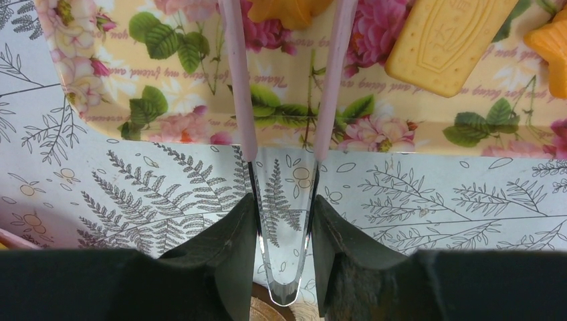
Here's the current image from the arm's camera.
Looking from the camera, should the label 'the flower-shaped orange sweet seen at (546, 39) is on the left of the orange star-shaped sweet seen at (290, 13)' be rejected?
yes

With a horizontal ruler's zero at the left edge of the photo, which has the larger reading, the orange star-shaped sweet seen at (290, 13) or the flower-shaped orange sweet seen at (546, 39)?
the flower-shaped orange sweet

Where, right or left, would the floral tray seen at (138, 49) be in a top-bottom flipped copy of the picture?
left

